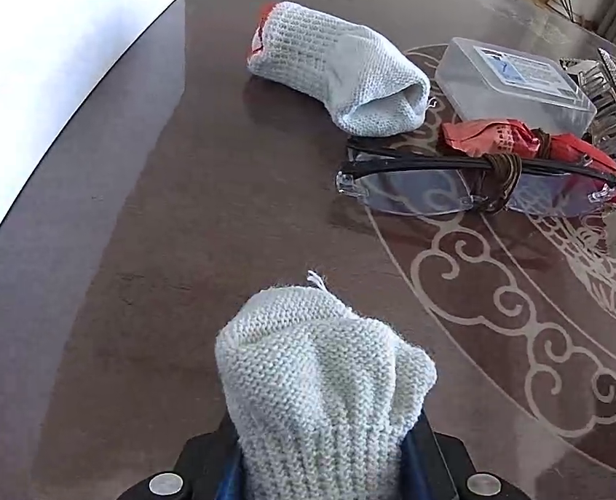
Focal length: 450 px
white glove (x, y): <324, 437>
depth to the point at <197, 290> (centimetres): 15.1
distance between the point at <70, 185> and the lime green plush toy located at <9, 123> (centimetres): not in the image
